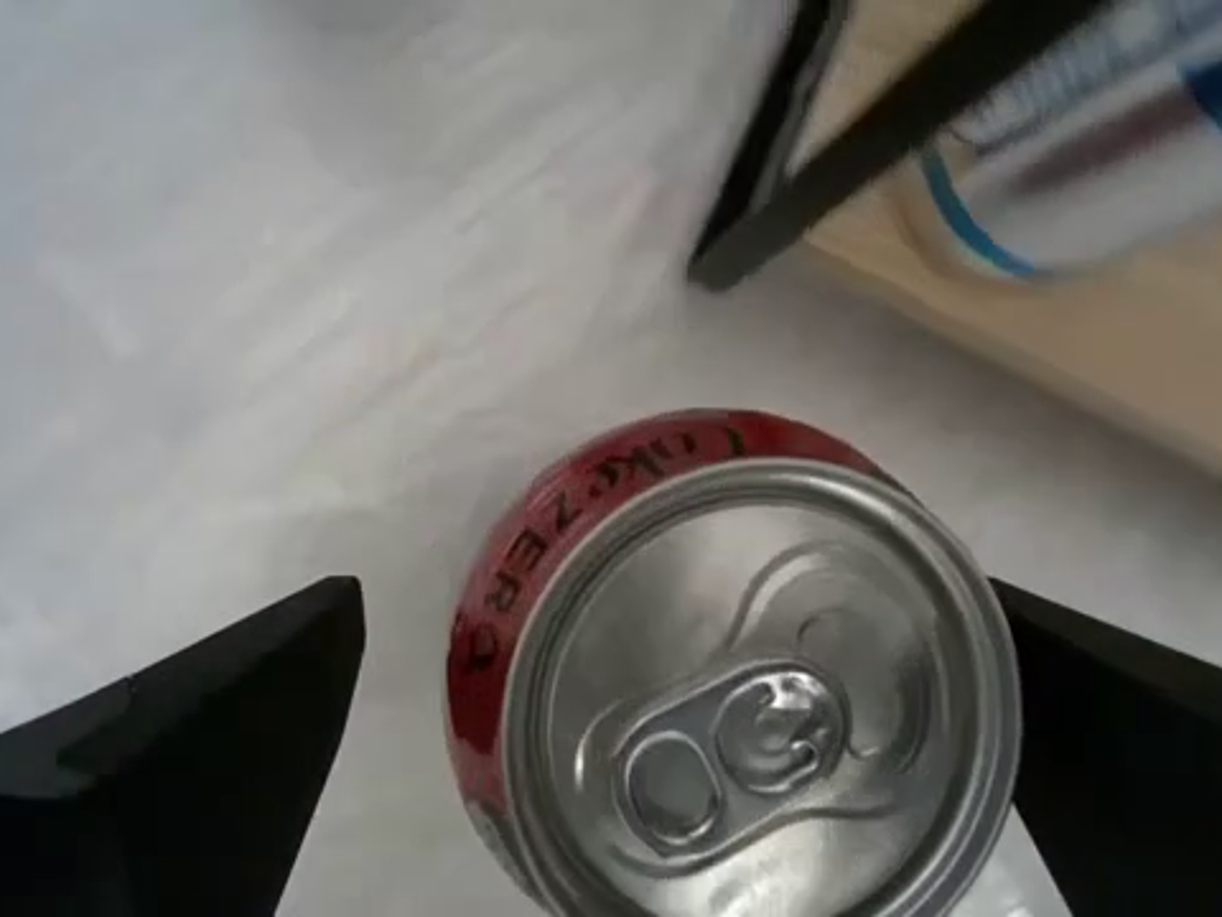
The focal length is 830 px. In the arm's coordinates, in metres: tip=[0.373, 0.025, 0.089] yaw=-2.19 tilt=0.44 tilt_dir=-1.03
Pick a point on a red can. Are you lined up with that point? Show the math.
Red can: pixel (742, 676)
Where the gripper would land: (648, 609)
Error right in the image ≈ 0.002 m
Error up in the image ≈ -0.002 m
Image right, in the arm's axes = (cos(yaw), sin(yaw)) = (cos(-2.19), sin(-2.19)) = (-0.580, -0.814)
Image up, in the arm's axes = (-sin(yaw), cos(yaw)) = (0.814, -0.580)
Move = error right * image right + error up * image up = 0.002 * (-0.580, -0.814) + (-0.002) * (0.814, -0.580) = (-0.003, 0.000) m
Goal = tip + move = (0.373, 0.025) + (-0.003, 0.000) = (0.370, 0.025) m
Distance to move = sqrt((-0.003)^2 + 0.000^2) = 0.003 m
Lined up (within 0.02 m)? 0.003 < 0.02, so yes
